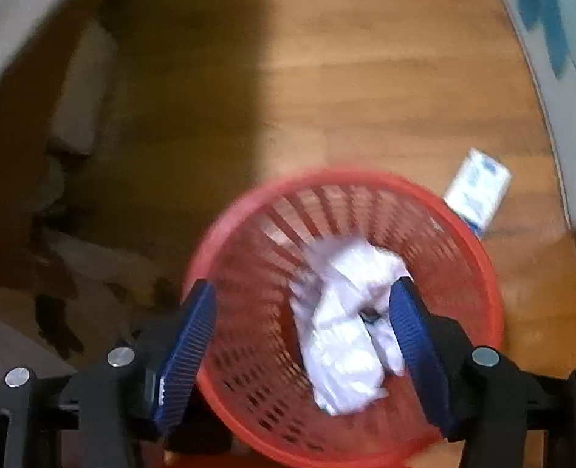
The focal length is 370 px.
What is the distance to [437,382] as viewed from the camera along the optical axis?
7.9 centimetres

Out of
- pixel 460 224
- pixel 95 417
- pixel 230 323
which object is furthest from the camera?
pixel 230 323

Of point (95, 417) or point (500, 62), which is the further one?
point (500, 62)

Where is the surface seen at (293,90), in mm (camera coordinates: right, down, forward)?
(9, -248, 612)

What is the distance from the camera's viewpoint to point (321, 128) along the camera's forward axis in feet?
1.940

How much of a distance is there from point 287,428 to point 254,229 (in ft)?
0.672

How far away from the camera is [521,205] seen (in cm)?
50.3

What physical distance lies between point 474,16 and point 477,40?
6.6 cm

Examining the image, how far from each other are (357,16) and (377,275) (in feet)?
1.630

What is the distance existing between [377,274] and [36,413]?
423mm

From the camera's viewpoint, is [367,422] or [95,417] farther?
[367,422]

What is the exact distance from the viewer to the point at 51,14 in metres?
0.272

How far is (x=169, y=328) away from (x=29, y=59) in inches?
13.39

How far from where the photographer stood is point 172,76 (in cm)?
67.1

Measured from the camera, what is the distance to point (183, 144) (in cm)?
63.8

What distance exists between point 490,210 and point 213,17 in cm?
66.0

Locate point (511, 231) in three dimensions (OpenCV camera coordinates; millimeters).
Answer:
(344, 6, 501)

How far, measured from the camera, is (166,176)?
0.634 metres

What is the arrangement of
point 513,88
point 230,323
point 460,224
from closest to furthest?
point 460,224, point 230,323, point 513,88

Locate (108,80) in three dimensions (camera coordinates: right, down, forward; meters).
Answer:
(-0.408, -0.329, 0.708)

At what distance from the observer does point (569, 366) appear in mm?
445

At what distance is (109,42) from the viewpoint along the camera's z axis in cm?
68.6

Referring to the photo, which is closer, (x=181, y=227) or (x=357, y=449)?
(x=357, y=449)
